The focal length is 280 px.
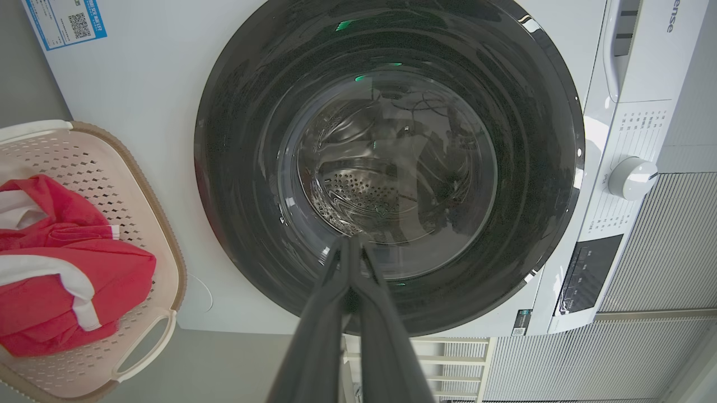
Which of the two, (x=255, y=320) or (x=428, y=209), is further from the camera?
(x=255, y=320)

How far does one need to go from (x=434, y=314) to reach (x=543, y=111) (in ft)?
0.951

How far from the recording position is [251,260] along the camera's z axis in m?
0.376

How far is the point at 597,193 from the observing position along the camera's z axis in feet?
1.081

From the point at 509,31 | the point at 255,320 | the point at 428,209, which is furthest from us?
the point at 255,320

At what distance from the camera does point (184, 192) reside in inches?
15.05

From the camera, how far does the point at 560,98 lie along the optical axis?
26.3 centimetres

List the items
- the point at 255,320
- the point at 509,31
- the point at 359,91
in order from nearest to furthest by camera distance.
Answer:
the point at 509,31 → the point at 359,91 → the point at 255,320

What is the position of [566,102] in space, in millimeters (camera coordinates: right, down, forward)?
(204, -92, 263)

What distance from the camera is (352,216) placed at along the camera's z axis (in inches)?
16.51

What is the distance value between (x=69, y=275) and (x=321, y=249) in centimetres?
27.9

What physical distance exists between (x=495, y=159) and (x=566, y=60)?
118 millimetres

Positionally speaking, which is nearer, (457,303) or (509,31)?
(509,31)

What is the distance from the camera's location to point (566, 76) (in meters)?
0.255

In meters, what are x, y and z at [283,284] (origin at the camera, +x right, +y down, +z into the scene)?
(-0.106, 0.126, 0.391)

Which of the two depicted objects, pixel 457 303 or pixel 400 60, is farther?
pixel 457 303

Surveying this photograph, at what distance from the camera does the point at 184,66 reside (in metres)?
0.312

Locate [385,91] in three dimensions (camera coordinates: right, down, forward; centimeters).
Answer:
(3.2, -12.2, 32.0)

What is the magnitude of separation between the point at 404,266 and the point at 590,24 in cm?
34.6

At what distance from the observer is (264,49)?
10.52 inches

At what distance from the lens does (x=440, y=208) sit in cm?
38.6

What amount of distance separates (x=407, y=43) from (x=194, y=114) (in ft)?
0.863

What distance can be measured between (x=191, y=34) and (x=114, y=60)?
0.112 metres
